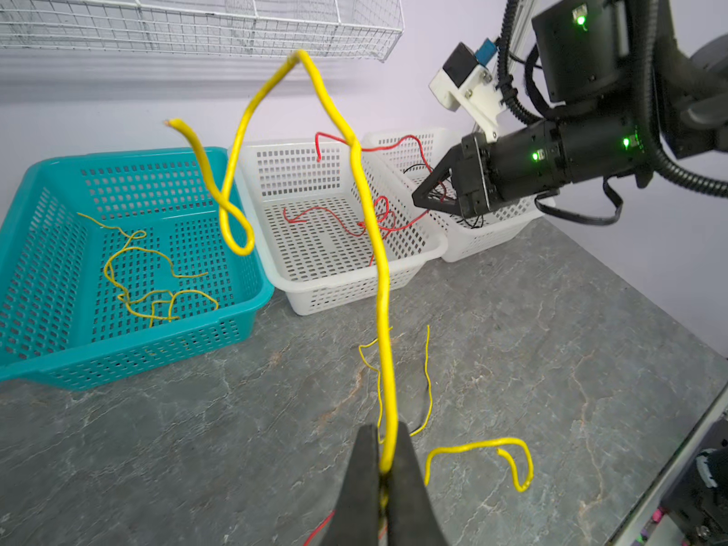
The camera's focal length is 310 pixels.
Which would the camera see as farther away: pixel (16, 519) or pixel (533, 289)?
Pixel (533, 289) is more distant.
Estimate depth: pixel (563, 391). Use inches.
16.9 in, roughly.
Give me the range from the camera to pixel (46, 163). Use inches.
That's 17.8 in.
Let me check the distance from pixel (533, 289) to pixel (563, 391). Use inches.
7.4 in
